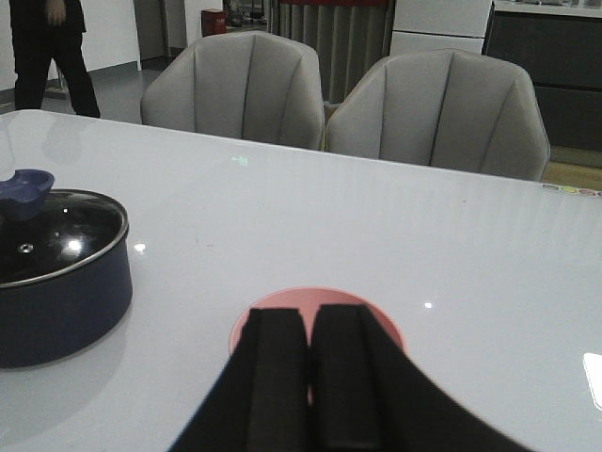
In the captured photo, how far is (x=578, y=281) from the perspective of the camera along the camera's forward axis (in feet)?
1.81

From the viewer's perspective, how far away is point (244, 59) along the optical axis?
1.22m

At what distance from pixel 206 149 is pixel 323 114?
32.8cm

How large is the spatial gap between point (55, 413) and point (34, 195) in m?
0.18

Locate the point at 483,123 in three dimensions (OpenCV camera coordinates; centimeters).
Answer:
(40.9, -21.1, 105.7)

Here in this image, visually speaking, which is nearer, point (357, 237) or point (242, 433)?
point (242, 433)

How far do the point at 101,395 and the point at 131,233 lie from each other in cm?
26.8

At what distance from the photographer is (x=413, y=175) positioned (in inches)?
32.21

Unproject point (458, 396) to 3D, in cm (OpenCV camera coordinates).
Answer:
(13.0, 15.3, 39.3)

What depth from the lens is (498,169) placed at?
102.8 cm

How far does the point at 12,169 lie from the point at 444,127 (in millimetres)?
902

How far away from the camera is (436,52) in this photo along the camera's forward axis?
44.29 inches

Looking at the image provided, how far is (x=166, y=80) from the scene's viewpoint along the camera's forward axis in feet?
3.88

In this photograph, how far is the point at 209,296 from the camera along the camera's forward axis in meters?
0.50

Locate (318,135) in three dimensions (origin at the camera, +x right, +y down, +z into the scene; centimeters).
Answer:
(3.3, -19.3, 109.4)

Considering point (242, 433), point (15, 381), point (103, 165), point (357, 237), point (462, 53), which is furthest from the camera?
point (462, 53)

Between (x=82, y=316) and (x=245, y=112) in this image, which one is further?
(x=245, y=112)

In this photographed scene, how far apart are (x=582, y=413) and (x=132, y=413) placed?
14.43 inches

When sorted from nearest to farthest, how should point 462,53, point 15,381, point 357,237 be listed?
1. point 15,381
2. point 357,237
3. point 462,53

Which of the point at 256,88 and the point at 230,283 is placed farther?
the point at 256,88

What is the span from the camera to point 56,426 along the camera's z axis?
1.158 feet

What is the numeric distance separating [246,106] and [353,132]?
0.32 meters

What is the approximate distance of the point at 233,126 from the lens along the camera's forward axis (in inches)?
49.41
